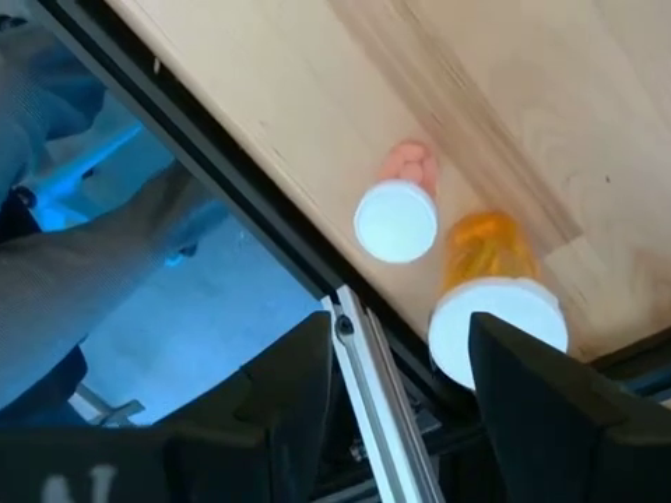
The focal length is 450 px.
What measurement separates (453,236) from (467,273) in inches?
1.89

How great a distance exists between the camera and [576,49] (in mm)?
154

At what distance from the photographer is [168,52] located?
0.643 feet

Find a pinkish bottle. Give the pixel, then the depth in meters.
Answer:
(397, 217), 0.138 meters

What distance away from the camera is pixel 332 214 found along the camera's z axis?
215mm

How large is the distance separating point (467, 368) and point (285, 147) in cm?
12.2

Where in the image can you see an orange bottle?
(484, 273)

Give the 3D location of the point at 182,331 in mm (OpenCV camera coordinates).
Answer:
(-469, 246, 1421)

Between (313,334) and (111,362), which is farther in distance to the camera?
(111,362)

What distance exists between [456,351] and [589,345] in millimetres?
106

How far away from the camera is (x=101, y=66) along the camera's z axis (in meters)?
0.202

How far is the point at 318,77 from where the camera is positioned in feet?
0.604

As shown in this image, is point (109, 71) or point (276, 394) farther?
point (109, 71)

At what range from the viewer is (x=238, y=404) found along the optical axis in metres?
0.062

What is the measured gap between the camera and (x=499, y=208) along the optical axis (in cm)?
19.0

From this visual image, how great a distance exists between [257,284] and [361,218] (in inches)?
44.61

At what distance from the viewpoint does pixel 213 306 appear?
133.4cm

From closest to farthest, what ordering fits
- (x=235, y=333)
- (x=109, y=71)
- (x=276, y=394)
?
1. (x=276, y=394)
2. (x=109, y=71)
3. (x=235, y=333)

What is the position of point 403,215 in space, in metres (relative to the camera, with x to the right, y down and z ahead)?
(0.021, -0.011, 0.137)
